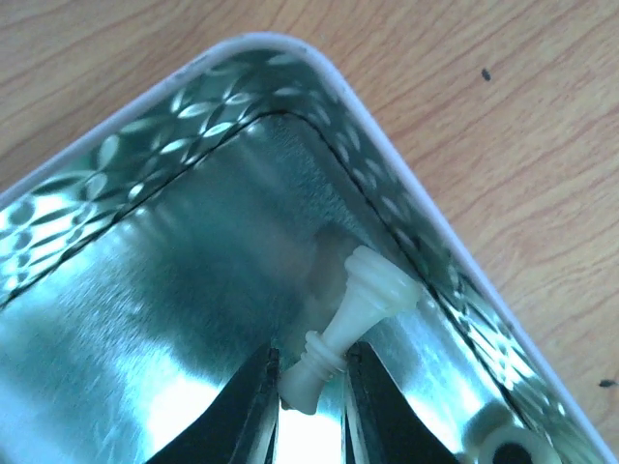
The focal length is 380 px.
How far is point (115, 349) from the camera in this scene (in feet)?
0.333

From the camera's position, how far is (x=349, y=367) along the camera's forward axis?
0.076m

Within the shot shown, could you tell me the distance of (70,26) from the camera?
101 millimetres

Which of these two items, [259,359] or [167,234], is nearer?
[259,359]

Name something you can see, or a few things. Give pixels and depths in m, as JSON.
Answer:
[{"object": "cream chessman", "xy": [363, 295], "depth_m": 0.087}]

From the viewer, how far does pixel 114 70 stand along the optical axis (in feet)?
0.335

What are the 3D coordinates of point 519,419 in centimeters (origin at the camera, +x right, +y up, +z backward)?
(6.0, -5.4, -10.7)

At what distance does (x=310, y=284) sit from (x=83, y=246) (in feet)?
0.201

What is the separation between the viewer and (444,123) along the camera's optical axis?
104 millimetres

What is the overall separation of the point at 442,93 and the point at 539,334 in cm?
7.4

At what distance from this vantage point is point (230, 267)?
0.101 m

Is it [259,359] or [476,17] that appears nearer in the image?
[259,359]

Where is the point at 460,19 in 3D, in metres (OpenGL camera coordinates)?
(0.042, 0.058, -0.103)

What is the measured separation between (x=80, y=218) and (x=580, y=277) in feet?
0.437

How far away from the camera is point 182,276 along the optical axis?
0.332 feet

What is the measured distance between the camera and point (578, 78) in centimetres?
10.4

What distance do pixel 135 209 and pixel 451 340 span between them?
3.65 inches
